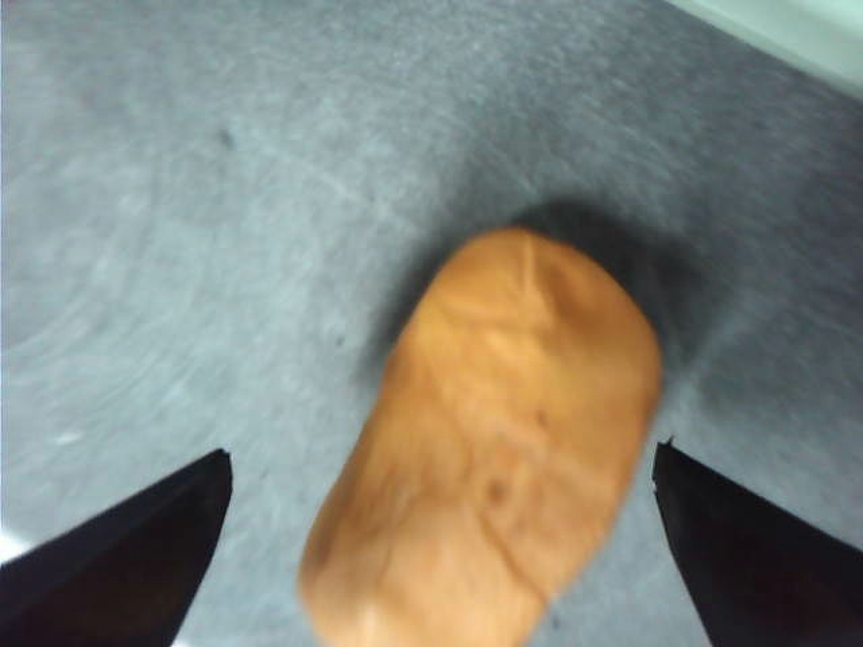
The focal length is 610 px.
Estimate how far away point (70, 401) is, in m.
0.171
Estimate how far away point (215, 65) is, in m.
0.144
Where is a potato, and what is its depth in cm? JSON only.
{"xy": [478, 492], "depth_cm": 10.2}
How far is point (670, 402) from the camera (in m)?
0.139
